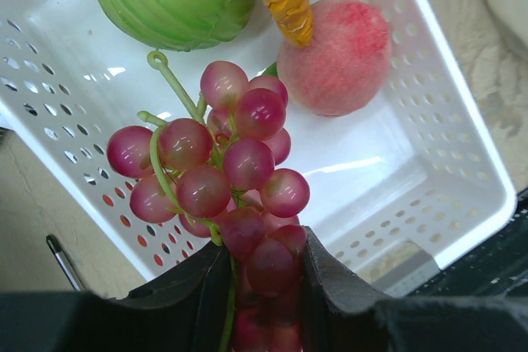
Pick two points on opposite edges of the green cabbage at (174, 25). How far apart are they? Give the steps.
True span ≈ 6.9 cm
Opposite edges: (115, 25), (245, 25)
Span in pixels = 245 − 115 = 130 px
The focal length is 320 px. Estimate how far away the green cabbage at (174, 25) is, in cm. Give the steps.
Depth = focal length × true span ÷ span in pixels = 320 × 6.9 ÷ 130 = 17.0 cm
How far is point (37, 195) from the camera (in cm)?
23.7
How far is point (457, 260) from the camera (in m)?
0.295
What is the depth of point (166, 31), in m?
0.163
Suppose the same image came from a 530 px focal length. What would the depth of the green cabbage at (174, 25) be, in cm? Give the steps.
Depth = focal length × true span ÷ span in pixels = 530 × 6.9 ÷ 130 = 28.1 cm
